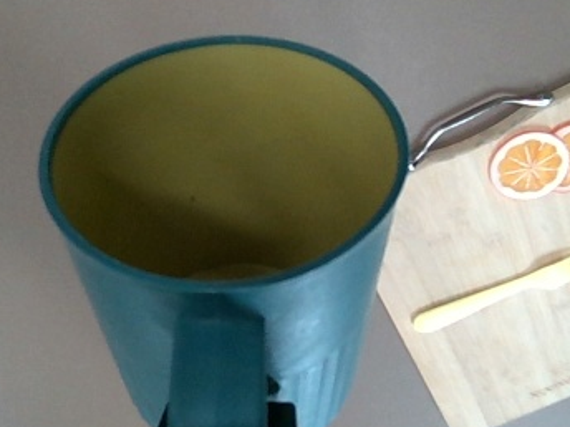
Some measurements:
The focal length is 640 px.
Which is at a greater distance from the camera, pixel 459,144 or pixel 557,412?

Pixel 557,412.

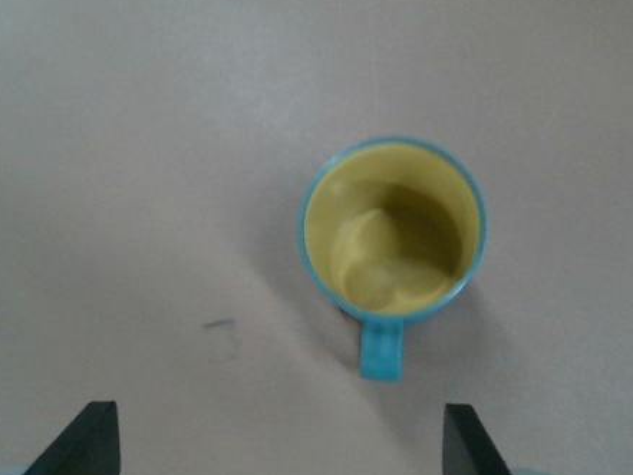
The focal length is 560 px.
Which is at a greater distance from the camera, pixel 547,457 or pixel 292,234?

Pixel 292,234.

